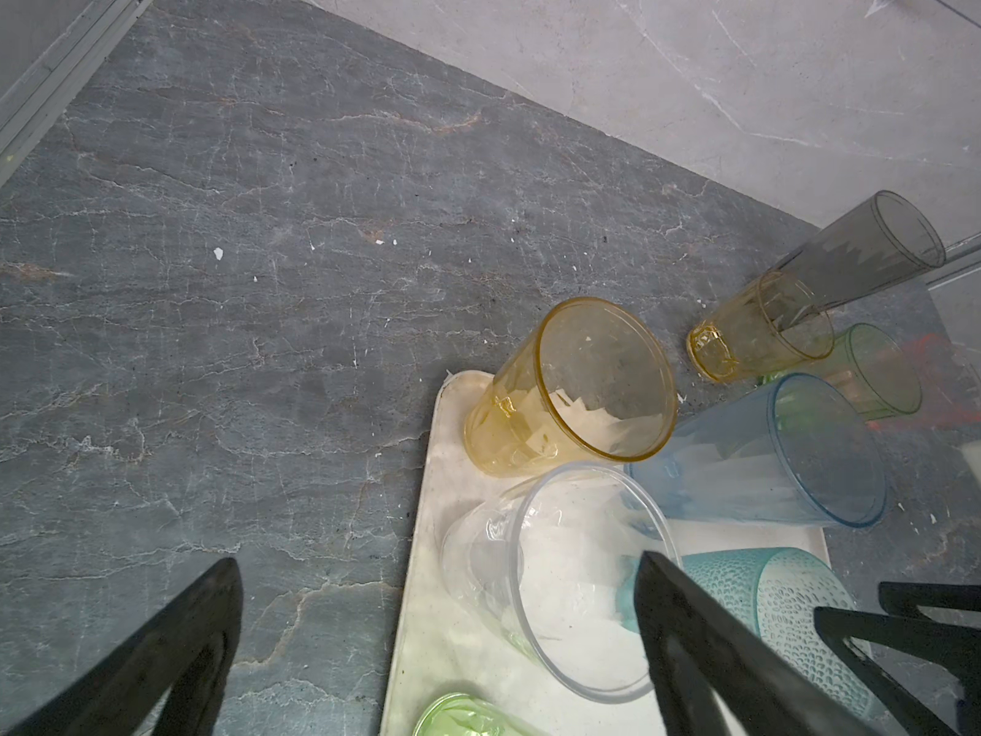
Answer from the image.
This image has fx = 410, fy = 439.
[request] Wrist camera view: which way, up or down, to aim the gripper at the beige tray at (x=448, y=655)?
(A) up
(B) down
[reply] (B) down
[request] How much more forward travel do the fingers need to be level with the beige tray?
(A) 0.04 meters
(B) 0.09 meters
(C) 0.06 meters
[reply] (B) 0.09 meters
